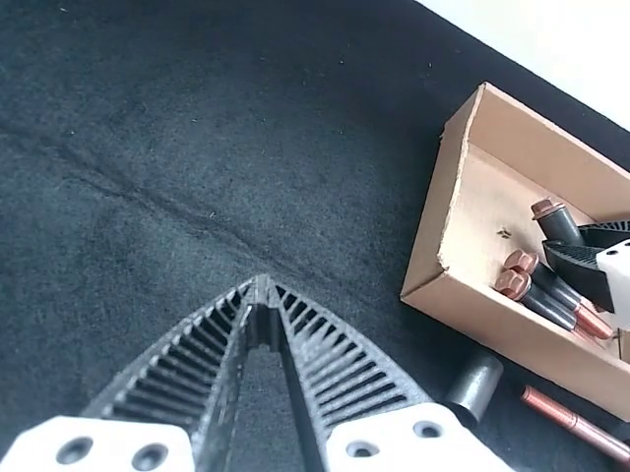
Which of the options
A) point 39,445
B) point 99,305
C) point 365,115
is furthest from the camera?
point 365,115

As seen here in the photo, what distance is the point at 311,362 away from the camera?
9.7 centimetres

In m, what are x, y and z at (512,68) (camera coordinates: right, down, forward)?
(0.181, -0.140, 0.394)

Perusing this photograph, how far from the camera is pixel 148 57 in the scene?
0.795 feet

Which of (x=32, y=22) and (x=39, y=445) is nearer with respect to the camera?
(x=39, y=445)

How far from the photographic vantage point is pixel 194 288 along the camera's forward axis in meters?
0.19

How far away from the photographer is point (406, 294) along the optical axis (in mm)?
223

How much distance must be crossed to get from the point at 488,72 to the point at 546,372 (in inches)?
9.92

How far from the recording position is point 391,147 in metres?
0.28

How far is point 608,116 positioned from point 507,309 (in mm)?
325

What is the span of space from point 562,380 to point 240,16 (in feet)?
0.93

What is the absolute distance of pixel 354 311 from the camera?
21.6 centimetres

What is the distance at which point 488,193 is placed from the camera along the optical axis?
29.2cm

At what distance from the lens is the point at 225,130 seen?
239 mm

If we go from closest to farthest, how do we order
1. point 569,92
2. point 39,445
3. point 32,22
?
point 39,445 → point 32,22 → point 569,92

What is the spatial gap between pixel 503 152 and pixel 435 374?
0.16 m

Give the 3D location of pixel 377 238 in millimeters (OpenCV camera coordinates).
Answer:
(39, 5, 243)

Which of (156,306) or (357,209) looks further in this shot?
(357,209)

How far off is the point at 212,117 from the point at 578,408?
0.819 feet

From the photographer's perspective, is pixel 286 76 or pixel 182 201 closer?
pixel 182 201

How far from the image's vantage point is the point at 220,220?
0.21 m

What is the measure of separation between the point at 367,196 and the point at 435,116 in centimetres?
10.4

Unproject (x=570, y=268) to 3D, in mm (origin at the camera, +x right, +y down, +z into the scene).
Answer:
(136, 21, 231)
